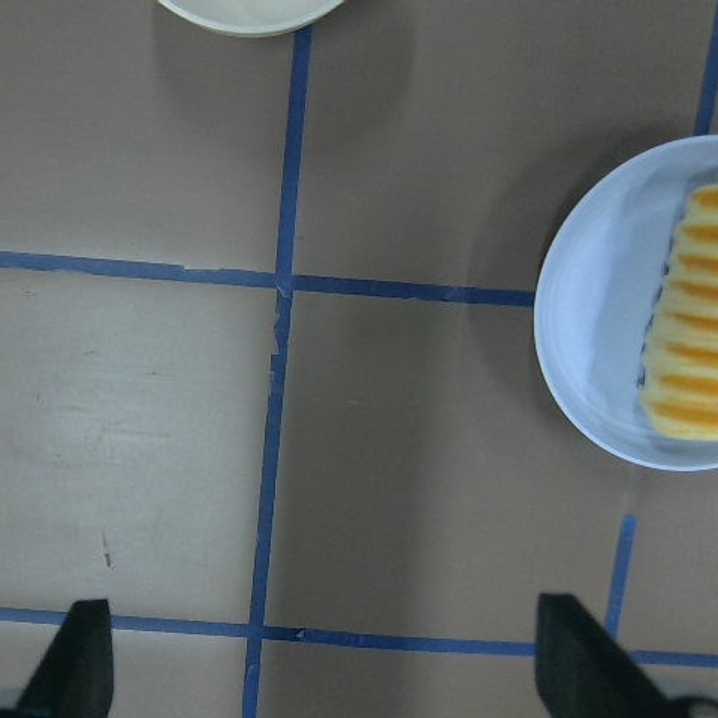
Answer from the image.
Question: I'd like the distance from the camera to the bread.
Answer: 15.7 in.

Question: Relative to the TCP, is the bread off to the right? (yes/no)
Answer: Yes.

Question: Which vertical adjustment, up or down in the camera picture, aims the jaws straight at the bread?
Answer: Up.

